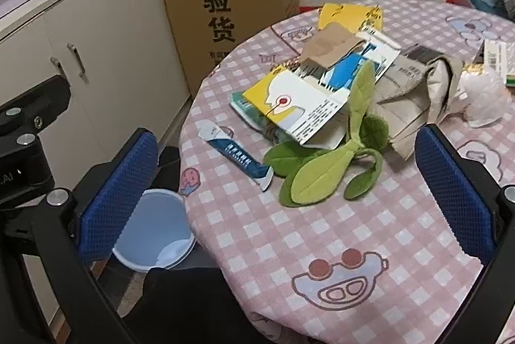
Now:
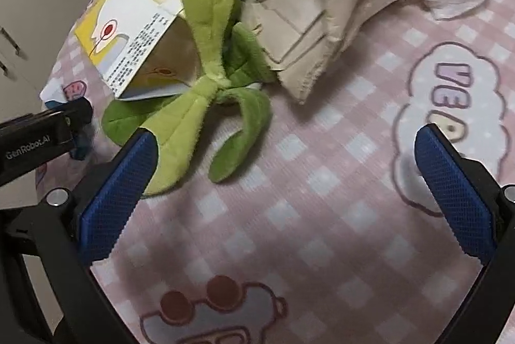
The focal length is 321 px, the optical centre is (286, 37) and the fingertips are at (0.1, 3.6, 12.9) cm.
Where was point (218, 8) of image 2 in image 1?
[364, 104]
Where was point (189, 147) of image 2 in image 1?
[339, 178]
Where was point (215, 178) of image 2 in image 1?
[348, 197]
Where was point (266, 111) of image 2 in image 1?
[381, 163]
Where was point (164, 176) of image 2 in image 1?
[319, 194]
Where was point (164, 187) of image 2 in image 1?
[315, 200]
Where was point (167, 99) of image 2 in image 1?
[319, 150]
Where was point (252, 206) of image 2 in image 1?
[369, 212]
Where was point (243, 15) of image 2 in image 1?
[370, 109]
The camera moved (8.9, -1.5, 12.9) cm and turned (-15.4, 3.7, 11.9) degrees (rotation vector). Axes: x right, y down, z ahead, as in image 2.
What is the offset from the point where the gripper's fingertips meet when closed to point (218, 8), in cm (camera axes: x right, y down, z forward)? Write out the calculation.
Same point in image 1: (364, 104)
Lens distortion: small
With the camera's turn undone = (364, 104) rotated by (15.4, -3.7, -11.9) degrees = (344, 2)
Shift in x = 344 - 218 = 126 px
Pixels from centre = 344 - 286 = 58 px
Depth = (focal length · move right - pixels from centre · move ahead) / shift = (321 · 8.9 - 58 · 12.9) / 126 = (2856.9 - 748.2) / 126 = 2108.7 / 126 = 16.7 cm
Right of the camera = (x - centre x) · depth / focal length = (218 - 286) · 16.7 / 321 = -3.5 cm
Down from the camera = (y - centre y) · depth / focal length = (8 - 37) · 16.7 / 321 = -1.5 cm
From the fingertips = (right, down, depth) - fingertips = (-3.5, -1.5, 16.7) - (0.1, 3.6, 12.9) = (-3.6, -5.1, 3.8) cm
Between the fingers? no
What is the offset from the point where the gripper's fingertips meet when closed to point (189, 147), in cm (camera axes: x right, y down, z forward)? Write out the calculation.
Same point in image 1: (339, 178)
Lens distortion: too large to triangulate
Depth ≈ 14.1 cm
Right of the camera ≈ -4.6 cm
Down from the camera ≈ 5.2 cm
From the fingertips = (right, down, depth) - fingertips = (-4.6, 5.2, 14.1) - (0.1, 3.6, 12.9) = (-4.7, 1.6, 1.2) cm
Between the fingers? no
